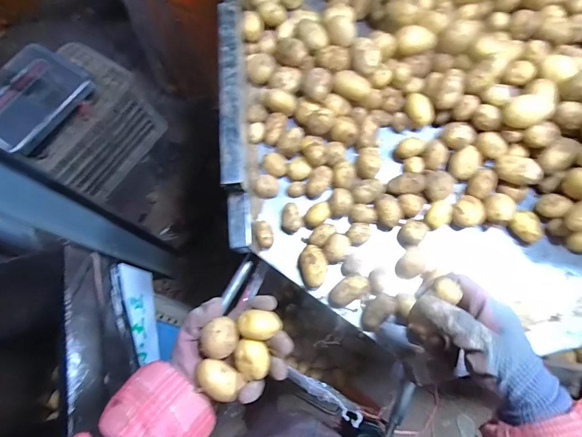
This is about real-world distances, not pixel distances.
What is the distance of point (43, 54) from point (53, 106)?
0.15 metres

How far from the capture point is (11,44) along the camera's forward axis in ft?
5.26

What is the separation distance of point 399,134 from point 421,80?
8.8 centimetres

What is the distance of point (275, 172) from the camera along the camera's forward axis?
49.6 cm

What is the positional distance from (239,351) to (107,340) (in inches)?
13.25

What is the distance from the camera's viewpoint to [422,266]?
16.94 inches

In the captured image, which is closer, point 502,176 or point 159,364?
point 159,364

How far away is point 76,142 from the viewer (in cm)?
110.7

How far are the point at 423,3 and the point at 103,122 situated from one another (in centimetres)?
105.8

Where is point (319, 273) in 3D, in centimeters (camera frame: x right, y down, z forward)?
(3.7, 7.2, 43.9)

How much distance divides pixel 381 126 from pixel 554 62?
0.805 feet

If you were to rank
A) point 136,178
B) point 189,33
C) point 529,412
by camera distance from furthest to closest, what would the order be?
point 136,178 → point 189,33 → point 529,412

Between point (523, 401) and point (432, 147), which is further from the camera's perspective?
point (432, 147)

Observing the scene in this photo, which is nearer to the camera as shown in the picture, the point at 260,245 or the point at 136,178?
the point at 260,245

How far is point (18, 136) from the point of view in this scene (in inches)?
42.01

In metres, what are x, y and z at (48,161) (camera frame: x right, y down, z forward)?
(-0.769, -0.181, 1.061)

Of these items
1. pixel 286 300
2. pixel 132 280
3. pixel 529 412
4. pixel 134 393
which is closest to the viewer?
pixel 529 412

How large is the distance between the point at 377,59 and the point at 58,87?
1.08m

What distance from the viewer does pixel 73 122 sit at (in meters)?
1.07

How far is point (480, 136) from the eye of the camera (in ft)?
1.55

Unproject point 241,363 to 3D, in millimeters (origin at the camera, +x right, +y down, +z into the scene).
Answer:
(-54, 158, 364)

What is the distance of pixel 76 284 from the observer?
541 millimetres

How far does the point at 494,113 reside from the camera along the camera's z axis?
453 millimetres
